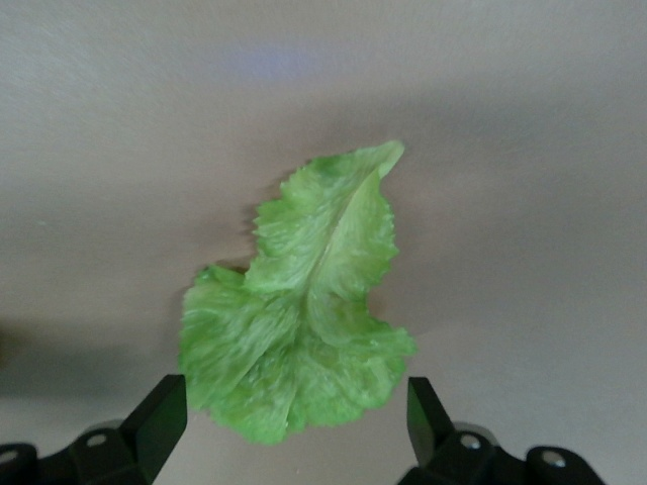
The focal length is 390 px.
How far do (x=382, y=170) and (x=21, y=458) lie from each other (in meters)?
0.152

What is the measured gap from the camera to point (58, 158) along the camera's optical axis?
0.527 feet

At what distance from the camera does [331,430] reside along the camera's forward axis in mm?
234

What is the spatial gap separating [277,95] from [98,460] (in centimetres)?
13.8

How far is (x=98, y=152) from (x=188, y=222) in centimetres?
4.6

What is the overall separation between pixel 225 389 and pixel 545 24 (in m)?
0.219

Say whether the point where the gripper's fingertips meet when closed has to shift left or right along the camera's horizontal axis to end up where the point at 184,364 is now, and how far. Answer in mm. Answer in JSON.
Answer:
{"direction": "left", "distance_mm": 55}

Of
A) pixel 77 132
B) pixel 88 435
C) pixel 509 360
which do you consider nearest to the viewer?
pixel 88 435

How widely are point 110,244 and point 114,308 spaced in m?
0.034

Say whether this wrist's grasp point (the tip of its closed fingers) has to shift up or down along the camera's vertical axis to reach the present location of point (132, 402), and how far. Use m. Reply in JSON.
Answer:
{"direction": "down", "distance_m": 0.026}

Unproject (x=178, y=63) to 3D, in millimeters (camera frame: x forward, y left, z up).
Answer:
(154, 58, 72)

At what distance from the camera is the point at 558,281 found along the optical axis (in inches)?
8.40

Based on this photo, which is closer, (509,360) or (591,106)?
(591,106)

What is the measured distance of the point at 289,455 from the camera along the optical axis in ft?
0.776

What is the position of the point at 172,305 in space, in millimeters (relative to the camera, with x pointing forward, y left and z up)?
(191, 75, -30)

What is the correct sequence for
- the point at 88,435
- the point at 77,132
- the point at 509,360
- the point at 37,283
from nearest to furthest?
1. the point at 88,435
2. the point at 77,132
3. the point at 37,283
4. the point at 509,360

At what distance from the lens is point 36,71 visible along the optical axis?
14.9cm

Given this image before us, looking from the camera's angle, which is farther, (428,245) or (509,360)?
(509,360)

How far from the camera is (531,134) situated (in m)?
0.182

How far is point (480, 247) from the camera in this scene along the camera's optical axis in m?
0.200

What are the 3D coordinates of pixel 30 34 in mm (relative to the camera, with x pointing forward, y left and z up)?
(144, 110, 78)

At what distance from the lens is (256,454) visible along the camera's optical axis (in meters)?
0.233

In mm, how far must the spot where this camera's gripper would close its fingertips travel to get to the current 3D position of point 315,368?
40

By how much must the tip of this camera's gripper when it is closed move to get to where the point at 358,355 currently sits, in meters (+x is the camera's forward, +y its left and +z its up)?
(0.037, -0.027, 0.003)

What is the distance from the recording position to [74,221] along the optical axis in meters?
0.170

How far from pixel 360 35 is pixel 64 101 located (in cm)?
12.1

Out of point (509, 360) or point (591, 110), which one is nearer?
point (591, 110)
